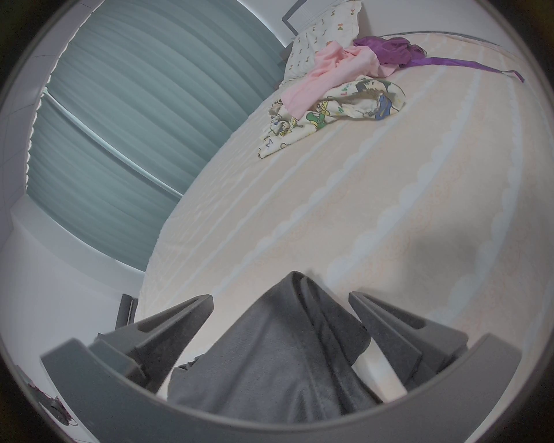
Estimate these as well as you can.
What's the distance from my viewpoint to pixel x=277, y=123 (cm)? Tell me briefly.
The distance between the lens and pixel x=277, y=123 is 30.3 centimeters.

whats closer to the camera pixel x=328, y=276 or pixel x=254, y=110
Use a full sentence.
Checking pixel x=328, y=276 against pixel x=254, y=110, the one with less depth is pixel x=328, y=276.

How far into the scene is pixel x=177, y=285, counting from the camera (cm)? Tell me briefly.
The depth at pixel x=177, y=285 is 31.5 centimeters.

From pixel x=177, y=285, how far is pixel x=328, y=276 (cm)? Tell me briefly.
The 3D distance between pixel x=177, y=285 and pixel x=328, y=276 comes to 36.9 centimeters.

What's the distance from my viewpoint to pixel x=186, y=104 (cm)? Tell me briefly.
The photo places pixel x=186, y=104 at a depth of 96.8 centimeters.

pixel x=373, y=165 vs pixel x=151, y=165, which is further away
Use a full sentence.
Checking pixel x=373, y=165 against pixel x=151, y=165, the farther from the camera turns out to be pixel x=151, y=165.

What is the direct line distance between pixel x=373, y=165 and pixel x=186, y=104 (cm)? Use a full sentence.
The direct distance between pixel x=373, y=165 and pixel x=186, y=104 works out to 155.8 centimeters.

